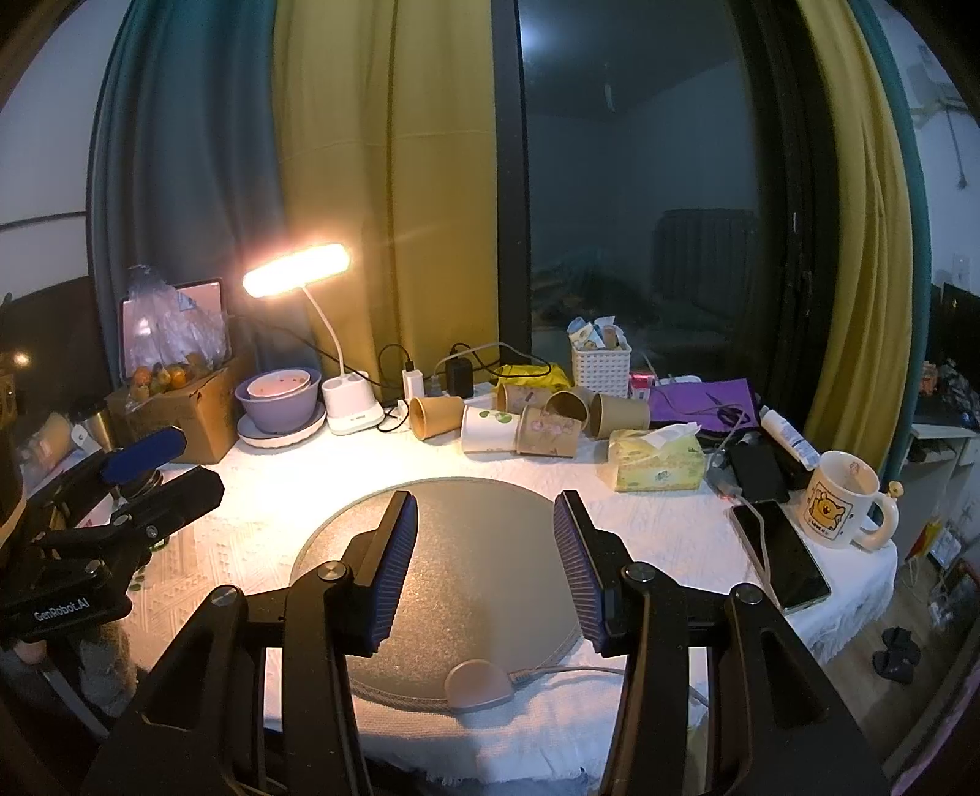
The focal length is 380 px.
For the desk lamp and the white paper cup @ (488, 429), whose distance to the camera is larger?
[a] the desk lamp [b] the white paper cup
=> a
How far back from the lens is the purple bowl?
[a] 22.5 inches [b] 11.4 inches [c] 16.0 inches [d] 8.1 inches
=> a
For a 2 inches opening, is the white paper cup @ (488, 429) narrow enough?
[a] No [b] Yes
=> a
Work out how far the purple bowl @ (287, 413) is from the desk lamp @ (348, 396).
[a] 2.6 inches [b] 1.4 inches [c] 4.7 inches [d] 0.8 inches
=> c
